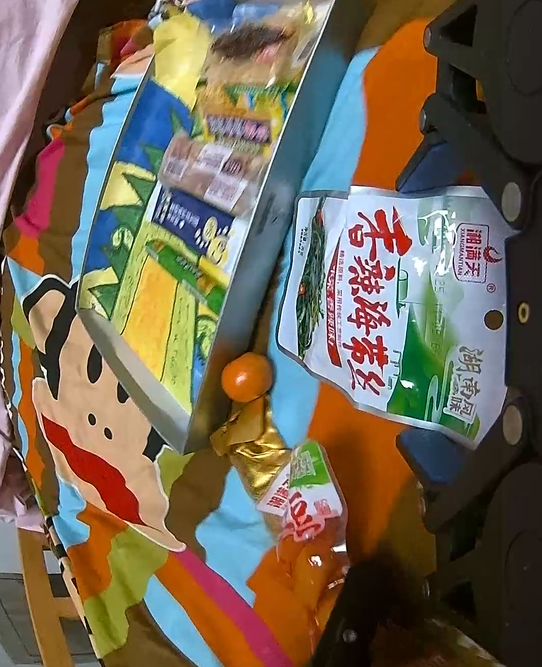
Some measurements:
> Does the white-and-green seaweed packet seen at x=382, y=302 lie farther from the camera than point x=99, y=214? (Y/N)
N
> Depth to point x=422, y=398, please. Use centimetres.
11.8 cm
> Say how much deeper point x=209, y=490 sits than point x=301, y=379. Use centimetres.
5.5 cm
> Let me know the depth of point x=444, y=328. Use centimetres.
10.8 cm
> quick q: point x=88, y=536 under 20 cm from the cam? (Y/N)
N
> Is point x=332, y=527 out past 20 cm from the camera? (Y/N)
N
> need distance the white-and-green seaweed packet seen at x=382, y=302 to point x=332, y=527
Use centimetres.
9.4 cm
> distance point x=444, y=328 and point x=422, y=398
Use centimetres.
2.6 cm
